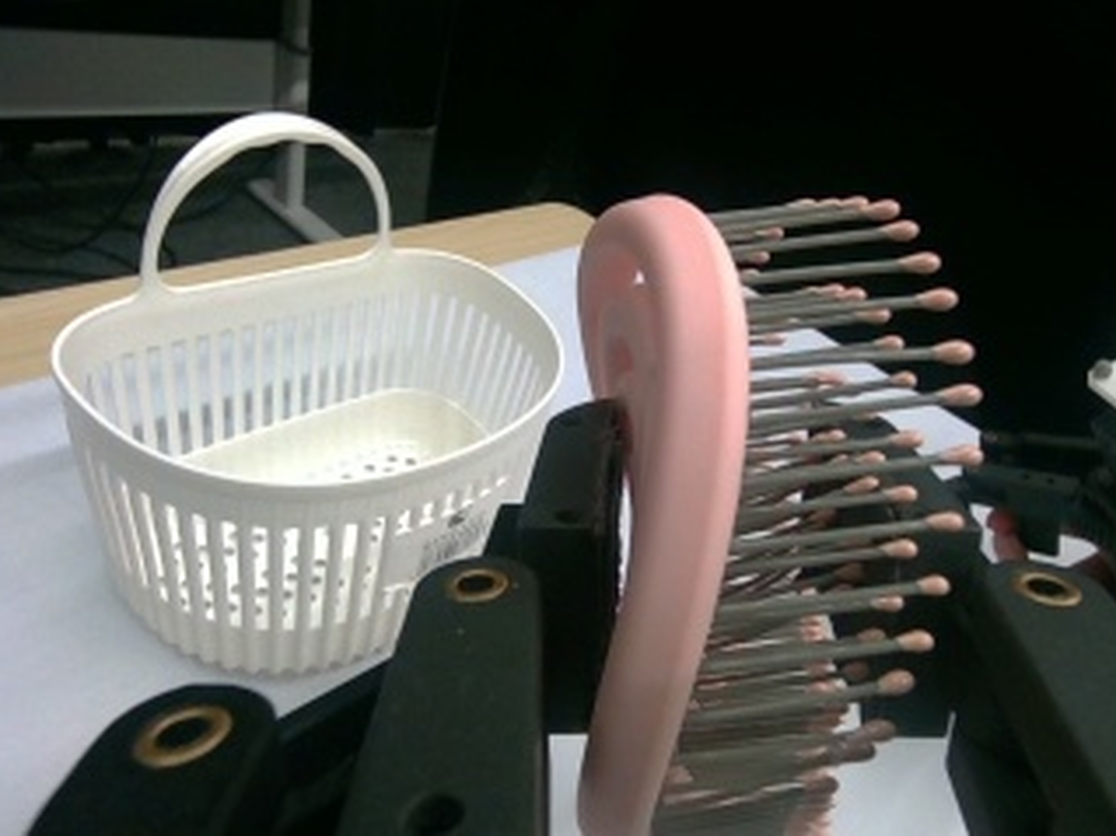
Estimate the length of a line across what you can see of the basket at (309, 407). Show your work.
Physical size: about 16.4 cm
Opposite edges: (120, 590), (424, 248)
Apparent size = sqrt((424 - 120)^2 + (590 - 248)^2) = 458 px
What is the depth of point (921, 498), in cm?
8.6
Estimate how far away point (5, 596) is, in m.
0.255
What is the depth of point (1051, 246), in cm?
119.0
